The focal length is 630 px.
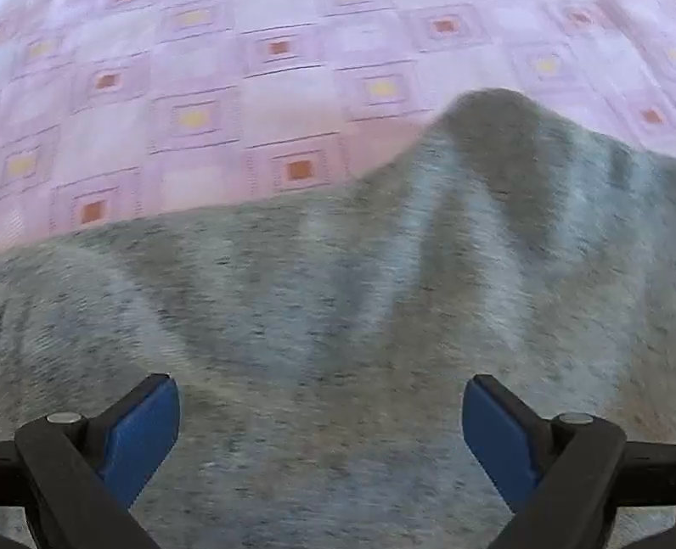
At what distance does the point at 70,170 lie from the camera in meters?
0.258

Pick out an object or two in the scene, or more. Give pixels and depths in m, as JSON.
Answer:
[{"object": "soft heather-grey knit pants", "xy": [321, 298], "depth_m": 0.216}]

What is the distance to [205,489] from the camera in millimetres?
181

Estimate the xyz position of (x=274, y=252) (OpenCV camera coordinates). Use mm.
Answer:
(-22, -8, 224)

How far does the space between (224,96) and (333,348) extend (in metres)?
0.139

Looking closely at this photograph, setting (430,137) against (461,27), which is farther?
(461,27)

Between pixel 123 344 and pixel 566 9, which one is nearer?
pixel 123 344

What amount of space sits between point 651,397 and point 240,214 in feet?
0.529

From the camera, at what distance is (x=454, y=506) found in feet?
0.592

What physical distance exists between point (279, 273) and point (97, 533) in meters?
0.156

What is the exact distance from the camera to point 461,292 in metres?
0.218

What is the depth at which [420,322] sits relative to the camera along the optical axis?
0.697 ft

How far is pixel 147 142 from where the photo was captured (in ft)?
0.875

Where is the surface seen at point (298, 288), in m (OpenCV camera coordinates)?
(-0.013, 0.005, 0.218)

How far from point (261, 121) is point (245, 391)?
127mm

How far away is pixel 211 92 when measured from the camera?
28.3cm

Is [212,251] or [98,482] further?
[212,251]

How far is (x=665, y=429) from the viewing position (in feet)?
0.634
